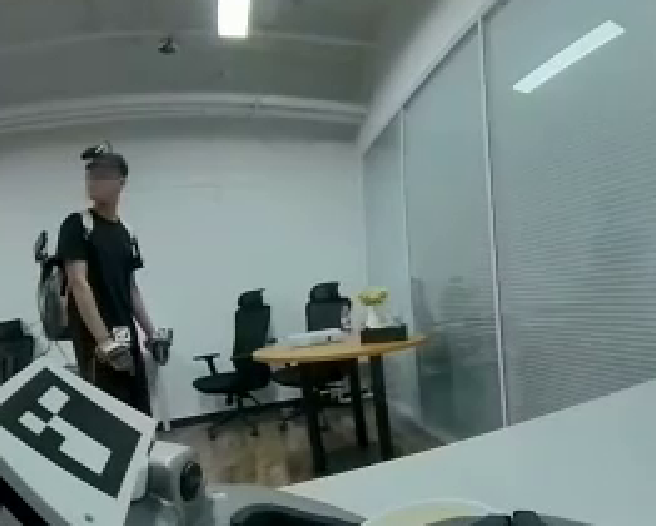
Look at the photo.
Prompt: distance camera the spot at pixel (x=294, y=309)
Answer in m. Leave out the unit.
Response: 3.50

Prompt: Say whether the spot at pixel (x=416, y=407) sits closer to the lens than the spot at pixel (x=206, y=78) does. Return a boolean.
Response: true

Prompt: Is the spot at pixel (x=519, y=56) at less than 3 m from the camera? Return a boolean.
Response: true

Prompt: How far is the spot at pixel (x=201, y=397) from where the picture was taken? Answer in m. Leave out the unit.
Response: 3.35

